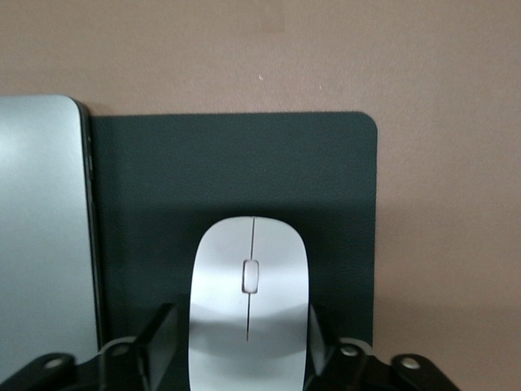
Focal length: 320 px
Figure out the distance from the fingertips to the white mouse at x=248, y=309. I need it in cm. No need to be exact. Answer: Approx. 2 cm
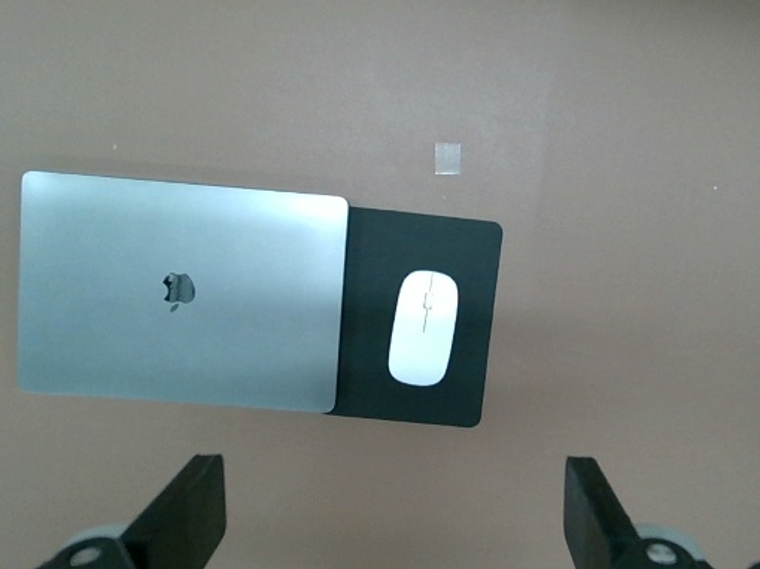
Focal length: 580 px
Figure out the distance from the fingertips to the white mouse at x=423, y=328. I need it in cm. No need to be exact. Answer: Approx. 40 cm
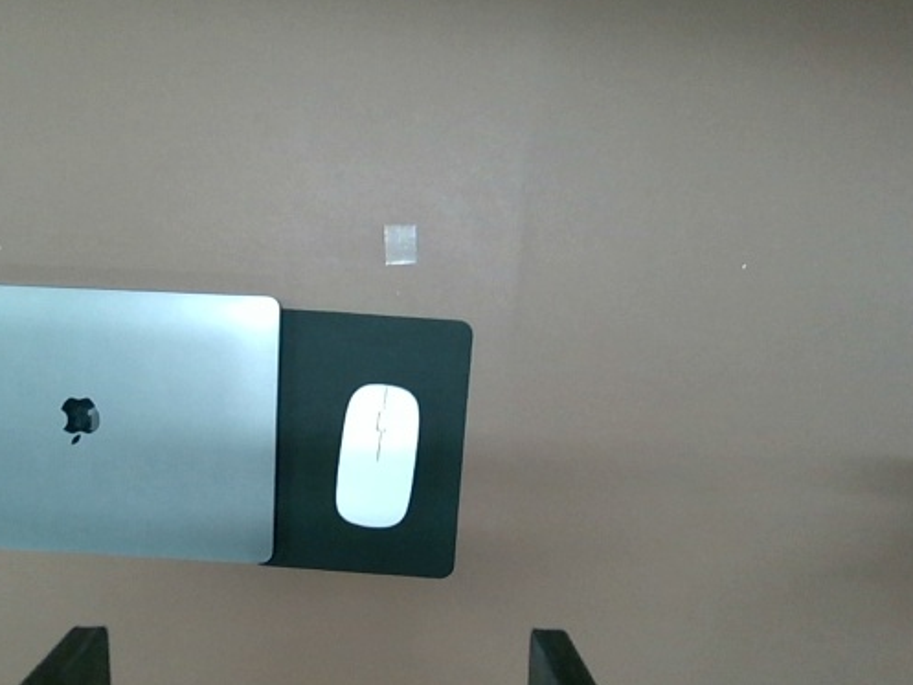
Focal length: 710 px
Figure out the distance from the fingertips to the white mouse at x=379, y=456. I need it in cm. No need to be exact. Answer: Approx. 40 cm
